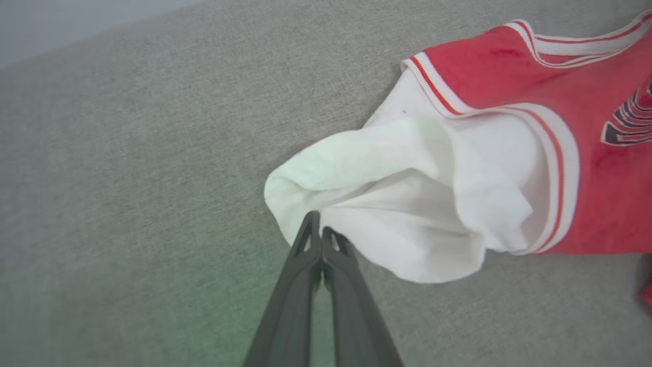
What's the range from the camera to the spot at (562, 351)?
about 132 mm

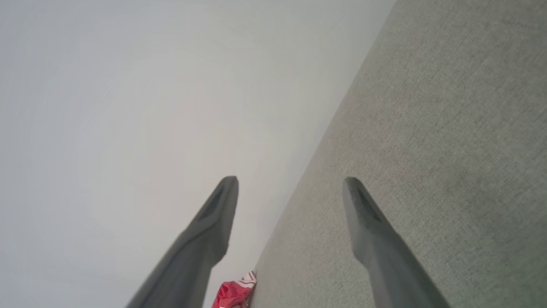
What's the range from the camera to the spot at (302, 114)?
about 604 mm

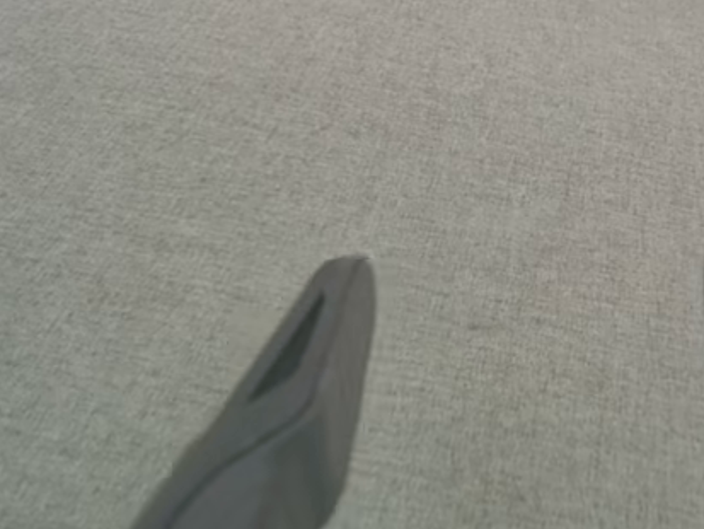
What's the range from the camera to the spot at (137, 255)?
about 228 mm

